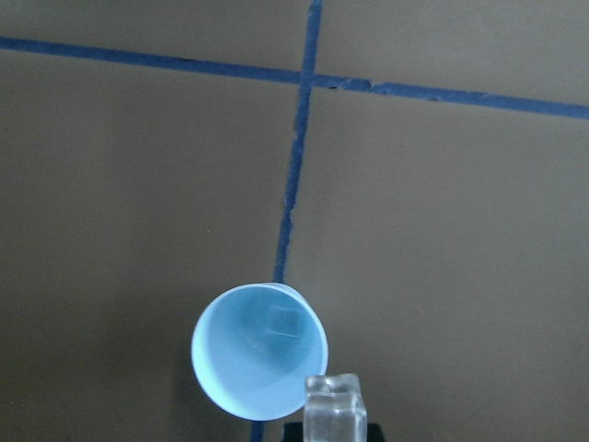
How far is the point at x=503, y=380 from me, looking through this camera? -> 12.3 inches or so.
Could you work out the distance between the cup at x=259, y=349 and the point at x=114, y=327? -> Roughly 4.6 inches.
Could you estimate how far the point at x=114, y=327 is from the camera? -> Depth: 13.0 inches.
